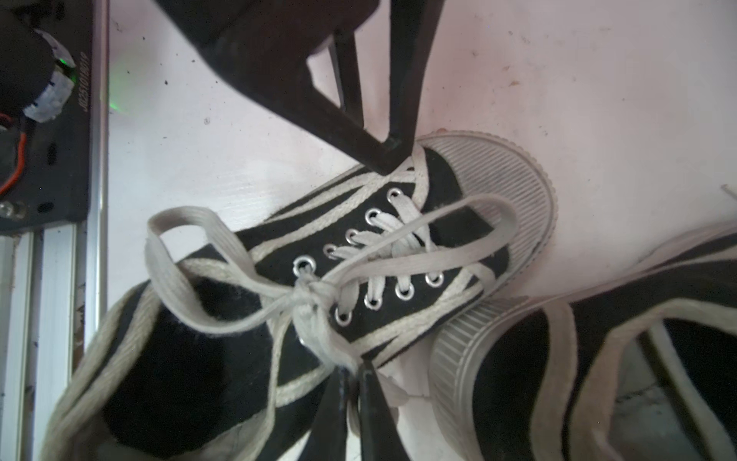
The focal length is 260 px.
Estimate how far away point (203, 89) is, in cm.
19.2
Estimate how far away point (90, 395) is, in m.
0.087
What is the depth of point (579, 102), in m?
0.180
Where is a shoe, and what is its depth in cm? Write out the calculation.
Location: (180, 375)
Edges: (73, 376), (545, 242)
Span in pixels = √((545 − 73)² + (376 − 242)²) = 491 px
Real span ≈ 20.8 cm
Depth = focal length × real span / span in pixels = 260 × 20.8 / 491 = 11.0 cm
